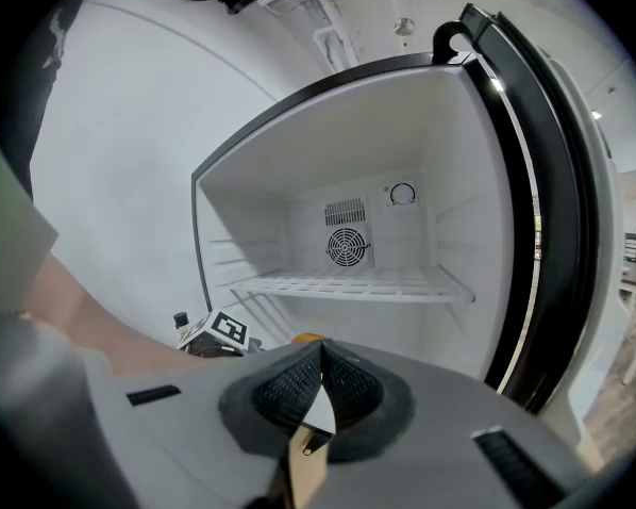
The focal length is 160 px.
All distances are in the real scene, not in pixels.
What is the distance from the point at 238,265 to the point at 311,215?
0.18 m

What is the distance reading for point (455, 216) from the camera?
134mm

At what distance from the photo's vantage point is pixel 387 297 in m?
0.14

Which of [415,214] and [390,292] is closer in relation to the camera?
[390,292]

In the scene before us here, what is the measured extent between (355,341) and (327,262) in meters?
0.20

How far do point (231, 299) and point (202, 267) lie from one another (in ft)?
0.25

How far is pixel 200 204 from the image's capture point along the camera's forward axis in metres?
0.23

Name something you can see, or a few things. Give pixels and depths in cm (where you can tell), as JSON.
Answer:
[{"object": "food", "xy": [308, 339]}, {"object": "open fridge", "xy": [347, 177], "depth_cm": 28.2}, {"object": "fridge door", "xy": [539, 230]}, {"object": "white wire shelf", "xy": [357, 286]}]

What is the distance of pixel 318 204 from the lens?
34.1 centimetres

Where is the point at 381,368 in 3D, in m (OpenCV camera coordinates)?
(0.032, 0.058, 0.068)

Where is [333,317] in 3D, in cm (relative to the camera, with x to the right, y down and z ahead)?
(3.6, 15.0, 36.3)

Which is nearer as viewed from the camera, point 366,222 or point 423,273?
point 423,273

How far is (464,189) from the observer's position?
0.342ft

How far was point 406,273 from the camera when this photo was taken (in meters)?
0.22

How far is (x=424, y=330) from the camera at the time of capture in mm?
264

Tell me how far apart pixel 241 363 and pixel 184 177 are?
623 millimetres

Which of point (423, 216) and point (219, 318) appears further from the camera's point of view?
point (423, 216)

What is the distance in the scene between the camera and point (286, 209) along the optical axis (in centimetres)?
38.2
